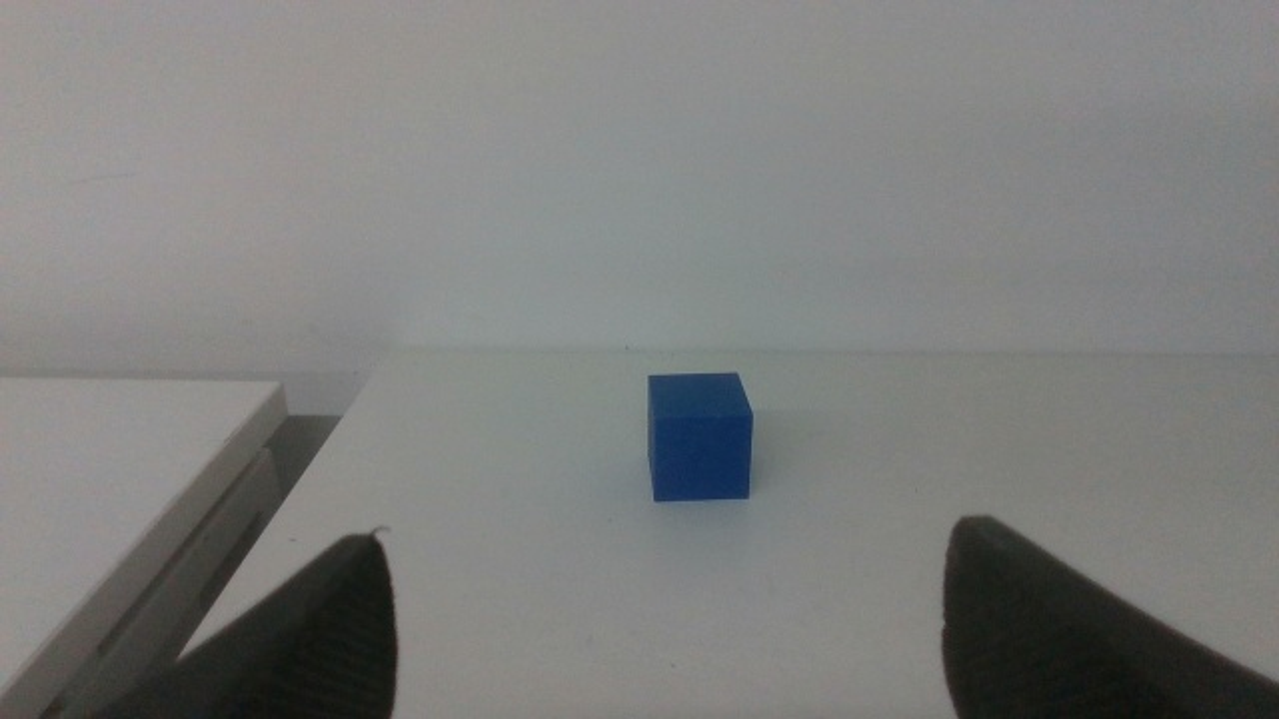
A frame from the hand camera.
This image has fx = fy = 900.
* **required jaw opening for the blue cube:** 0.050 m
